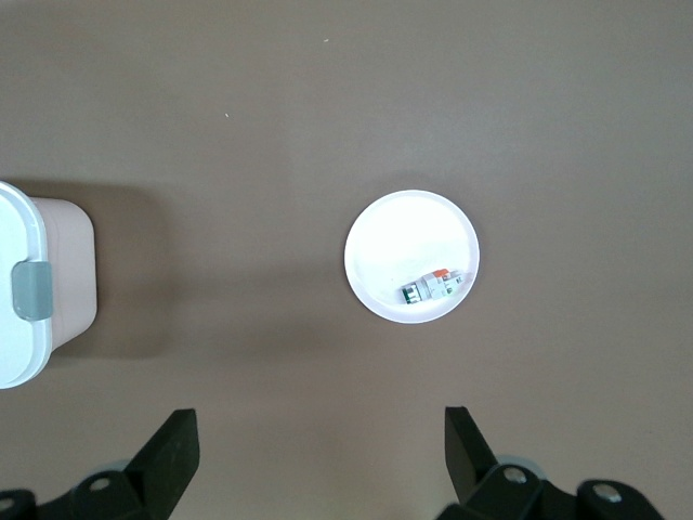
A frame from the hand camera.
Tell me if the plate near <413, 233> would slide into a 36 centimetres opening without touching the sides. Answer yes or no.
yes
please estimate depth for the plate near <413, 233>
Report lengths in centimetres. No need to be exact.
about 59 centimetres
